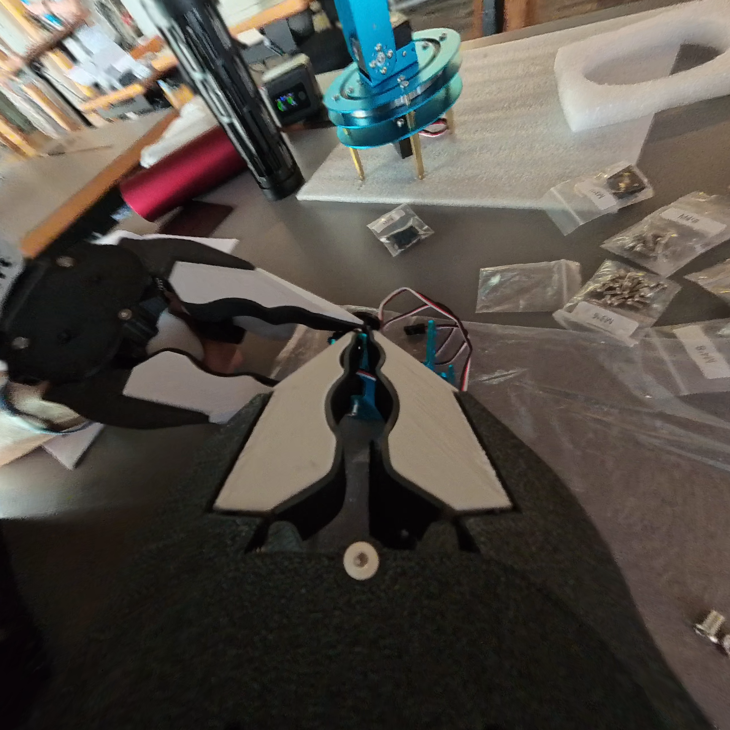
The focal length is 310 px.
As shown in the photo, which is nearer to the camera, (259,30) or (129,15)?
(259,30)

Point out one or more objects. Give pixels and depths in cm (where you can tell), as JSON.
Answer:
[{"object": "blue bracket", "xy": [369, 395]}, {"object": "black cylinder", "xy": [237, 99], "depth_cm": 30.6}, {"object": "blue turntable assembly", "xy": [391, 94], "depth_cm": 24.1}]

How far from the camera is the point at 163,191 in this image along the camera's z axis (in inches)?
17.27

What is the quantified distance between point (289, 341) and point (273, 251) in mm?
134

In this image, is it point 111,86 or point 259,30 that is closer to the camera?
point 259,30

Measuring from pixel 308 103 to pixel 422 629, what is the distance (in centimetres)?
61.1

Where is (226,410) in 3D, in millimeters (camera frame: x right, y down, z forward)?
(-63, 20, 139)

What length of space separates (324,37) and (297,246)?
1687 millimetres

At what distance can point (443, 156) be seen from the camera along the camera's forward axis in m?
0.300

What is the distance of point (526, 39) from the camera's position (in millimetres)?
354

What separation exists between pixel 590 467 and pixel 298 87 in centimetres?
58.3

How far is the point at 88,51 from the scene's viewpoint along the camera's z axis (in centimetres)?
234.3

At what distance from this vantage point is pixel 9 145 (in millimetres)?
3800

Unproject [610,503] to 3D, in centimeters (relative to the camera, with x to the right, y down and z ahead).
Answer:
(10.8, 6.1, 13.5)

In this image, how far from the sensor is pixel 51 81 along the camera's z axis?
2953mm

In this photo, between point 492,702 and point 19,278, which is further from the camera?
point 19,278

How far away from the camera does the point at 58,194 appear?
0.836 meters

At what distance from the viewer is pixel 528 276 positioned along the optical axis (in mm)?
206
